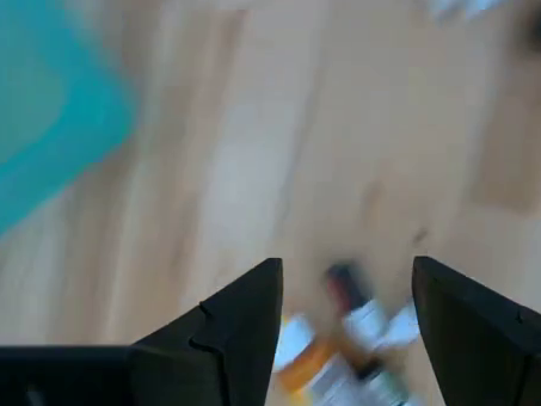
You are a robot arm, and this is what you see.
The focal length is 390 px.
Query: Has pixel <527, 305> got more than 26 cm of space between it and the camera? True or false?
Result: False.
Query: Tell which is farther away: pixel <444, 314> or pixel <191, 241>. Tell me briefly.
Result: Farther: pixel <191, 241>
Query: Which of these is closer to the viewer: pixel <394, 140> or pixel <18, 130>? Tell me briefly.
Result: Should be pixel <394, 140>.
